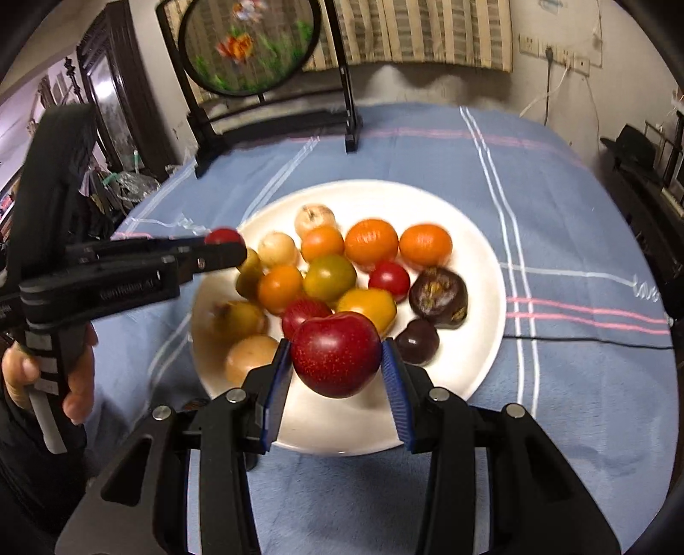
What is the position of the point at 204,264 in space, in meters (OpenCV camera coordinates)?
(-0.079, -0.009, 0.140)

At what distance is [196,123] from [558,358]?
2.289ft

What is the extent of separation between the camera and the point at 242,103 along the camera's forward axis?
40.34 inches

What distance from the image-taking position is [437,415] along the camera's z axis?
68 mm

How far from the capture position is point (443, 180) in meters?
0.294

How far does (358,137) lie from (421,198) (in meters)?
0.263

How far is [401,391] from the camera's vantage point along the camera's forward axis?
0.080m

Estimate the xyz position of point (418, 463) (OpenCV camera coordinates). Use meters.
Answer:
(0.050, 0.114, 0.129)

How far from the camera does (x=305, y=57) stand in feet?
1.099

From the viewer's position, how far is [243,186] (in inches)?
14.86

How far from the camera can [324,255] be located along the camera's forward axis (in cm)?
20.5

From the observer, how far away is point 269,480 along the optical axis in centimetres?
13.6

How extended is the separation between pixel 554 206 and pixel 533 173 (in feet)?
0.242

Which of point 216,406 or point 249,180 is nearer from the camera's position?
point 216,406

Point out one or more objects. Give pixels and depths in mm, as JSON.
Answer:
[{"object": "speckled red plum", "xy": [337, 359], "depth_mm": 101}]

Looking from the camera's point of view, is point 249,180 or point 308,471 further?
point 249,180

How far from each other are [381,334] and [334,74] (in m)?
1.052

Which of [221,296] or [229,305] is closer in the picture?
[229,305]
